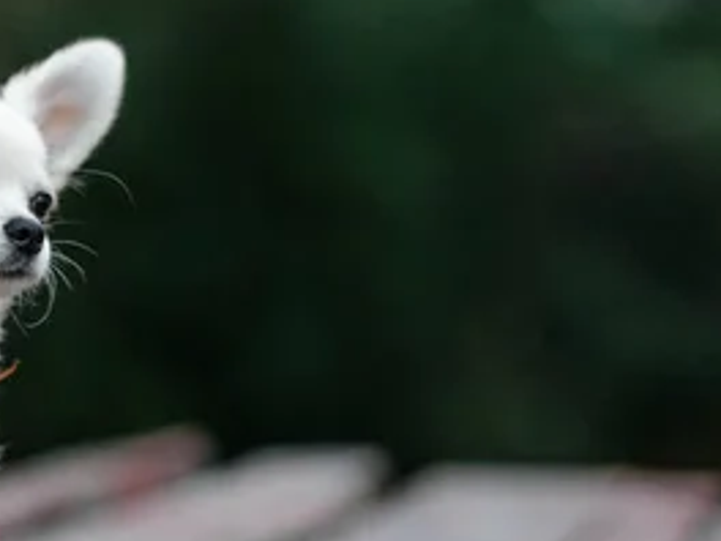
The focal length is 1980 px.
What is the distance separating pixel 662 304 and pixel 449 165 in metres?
0.81

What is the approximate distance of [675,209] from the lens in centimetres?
654

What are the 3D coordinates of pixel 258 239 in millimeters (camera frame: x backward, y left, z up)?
(-5903, 306, 94)

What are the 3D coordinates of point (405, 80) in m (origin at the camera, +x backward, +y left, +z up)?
(-6.21, -0.14, 0.59)

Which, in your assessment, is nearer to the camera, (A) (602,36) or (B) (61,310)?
(B) (61,310)

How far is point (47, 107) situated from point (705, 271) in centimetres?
437

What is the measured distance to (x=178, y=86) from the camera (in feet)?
19.3

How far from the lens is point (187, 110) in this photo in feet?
19.4

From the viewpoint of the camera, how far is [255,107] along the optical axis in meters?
5.95

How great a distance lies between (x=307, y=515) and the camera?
12.8 feet

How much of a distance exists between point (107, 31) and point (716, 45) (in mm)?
2476

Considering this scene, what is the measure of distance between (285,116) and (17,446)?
128 cm

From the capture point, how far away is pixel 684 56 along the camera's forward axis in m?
7.17

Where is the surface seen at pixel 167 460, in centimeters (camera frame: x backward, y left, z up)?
(-432, 42, -42)

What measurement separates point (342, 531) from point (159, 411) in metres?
2.10

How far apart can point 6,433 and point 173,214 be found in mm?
818

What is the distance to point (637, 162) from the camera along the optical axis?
6.57 metres

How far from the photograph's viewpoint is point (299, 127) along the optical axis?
235 inches

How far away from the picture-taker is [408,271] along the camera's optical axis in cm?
600
